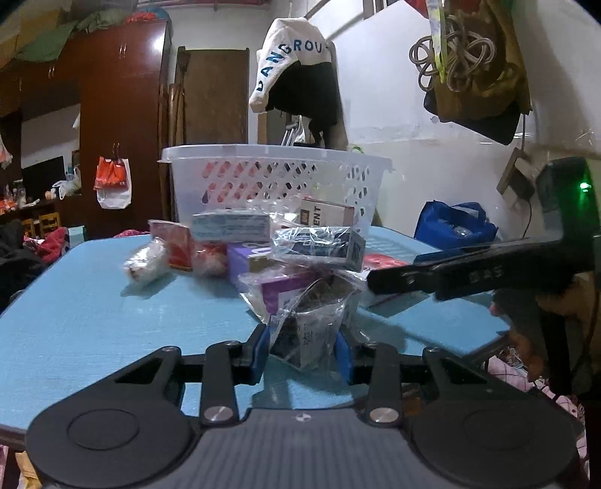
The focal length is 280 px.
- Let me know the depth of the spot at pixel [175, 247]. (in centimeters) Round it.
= 27
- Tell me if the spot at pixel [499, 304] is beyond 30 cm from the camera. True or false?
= false
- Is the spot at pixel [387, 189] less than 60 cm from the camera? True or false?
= false
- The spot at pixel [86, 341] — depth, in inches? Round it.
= 6
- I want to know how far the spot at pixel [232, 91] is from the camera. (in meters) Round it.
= 2.47
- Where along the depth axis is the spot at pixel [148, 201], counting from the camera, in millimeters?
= 2110
